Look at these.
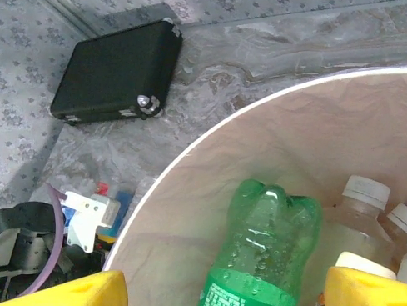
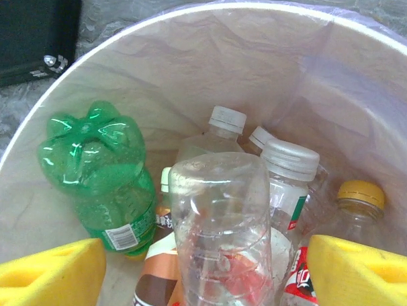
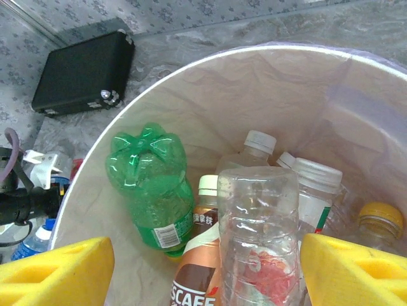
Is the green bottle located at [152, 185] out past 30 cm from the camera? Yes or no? No.
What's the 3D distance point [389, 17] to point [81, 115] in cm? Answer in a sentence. My estimate is 74.0 cm.
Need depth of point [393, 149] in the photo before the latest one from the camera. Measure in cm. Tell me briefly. Somewhere near 13.8 cm.
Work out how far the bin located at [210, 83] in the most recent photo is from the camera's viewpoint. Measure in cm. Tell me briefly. Estimated at 19.6 cm.
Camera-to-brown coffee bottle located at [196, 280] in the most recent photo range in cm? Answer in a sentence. The depth is 18.4 cm.
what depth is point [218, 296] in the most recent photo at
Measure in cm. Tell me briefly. Around 17.9 cm.
